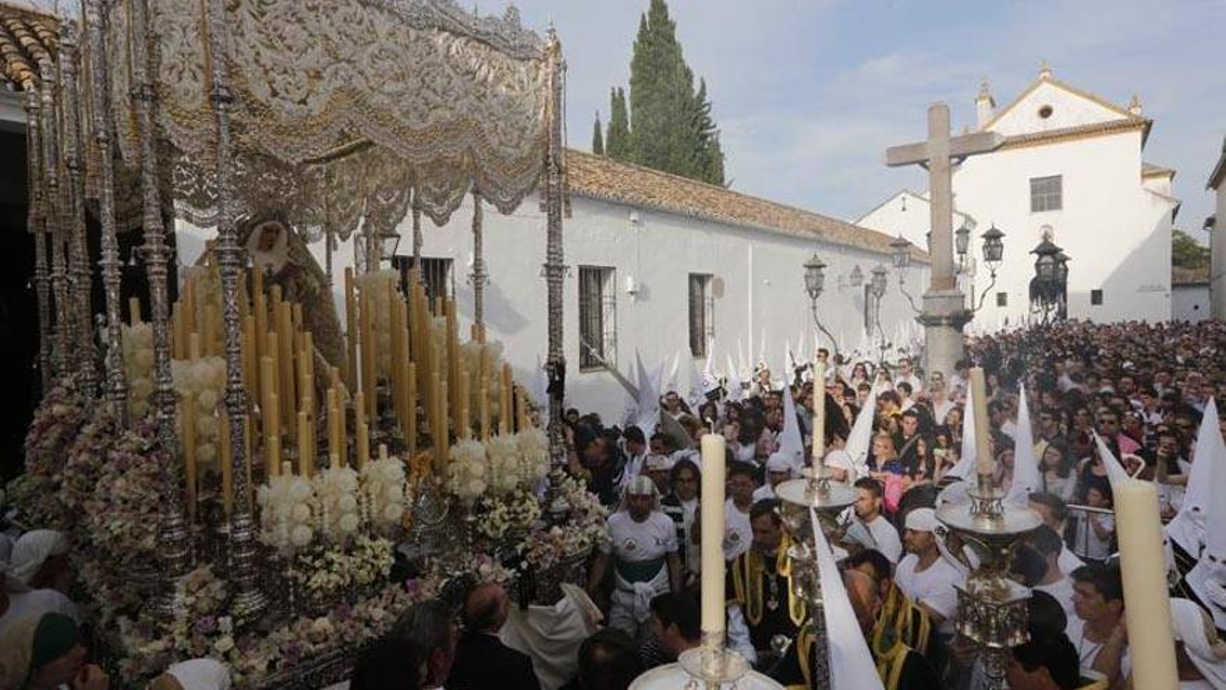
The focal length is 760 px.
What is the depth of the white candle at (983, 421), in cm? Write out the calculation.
Endpoints: (977, 367), (986, 475)
Physical size ≈ 26.6 cm
Size in the image = √((986 − 977)² + (475 − 367)²) = 108 px
Depth = focal length × physical size / size in the image = 760 × 26.6 / 108 = 187.2 cm
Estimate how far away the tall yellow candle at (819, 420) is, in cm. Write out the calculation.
Endpoints: (818, 358), (817, 470)
Physical size ≈ 32.2 cm
Size in the image = √((818 − 817)² + (470 − 358)²) = 112 px
Depth = focal length × physical size / size in the image = 760 × 32.2 / 112 = 218.5 cm
